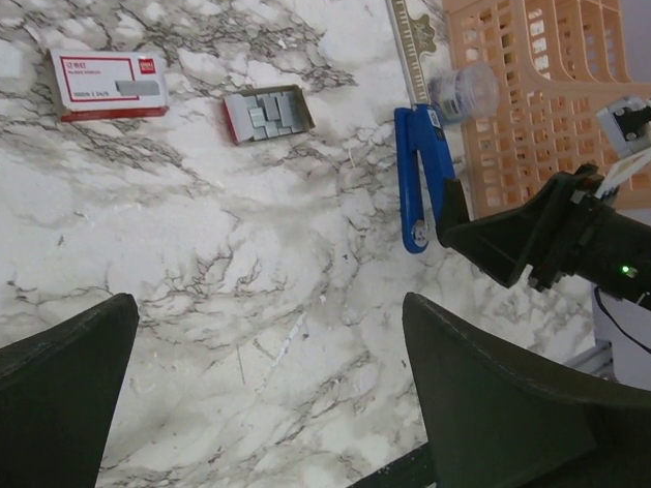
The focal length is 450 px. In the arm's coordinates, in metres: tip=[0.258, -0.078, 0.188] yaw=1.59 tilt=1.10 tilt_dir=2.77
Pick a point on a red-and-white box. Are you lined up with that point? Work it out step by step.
Red-and-white box: at (110, 81)
Going straight down, the gripper lands at: (112, 297)
Gap right in the picture ≈ -0.012 m
Gap up in the picture ≈ 0.134 m
Picture right, in the arm's axes = (cos(yaw), sin(yaw)) = (cos(1.59), sin(1.59)) = (-0.019, 1.000)
Picture up, in the arm's axes = (-sin(yaw), cos(yaw)) = (-1.000, -0.019)
Move = gap right × picture right + gap up × picture up = -0.012 × (-0.019, 1.000) + 0.134 × (-1.000, -0.019) = (-0.134, -0.015) m
Target = tip + move = (0.258, -0.078) + (-0.134, -0.015) = (0.124, -0.093) m
Length of the move = √((-0.134)² + (-0.015)²) = 0.135 m
Lined up (within 0.02 m)? 0.135 ≥ 0.02, so no
